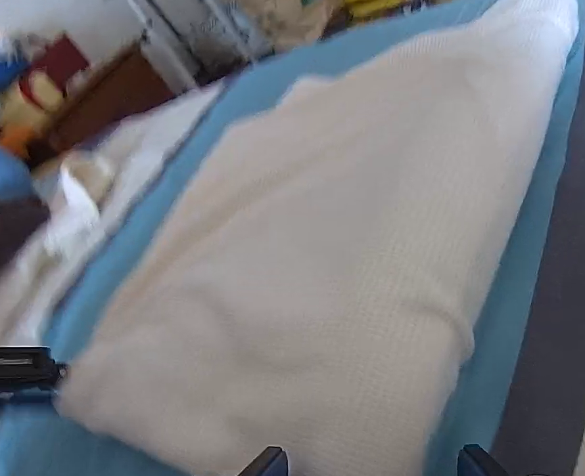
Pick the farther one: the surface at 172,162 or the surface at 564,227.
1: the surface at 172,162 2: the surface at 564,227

1

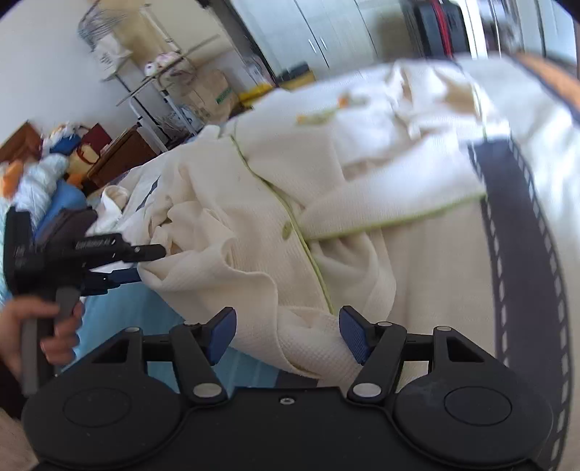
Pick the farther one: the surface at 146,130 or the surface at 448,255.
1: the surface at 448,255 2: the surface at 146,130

2

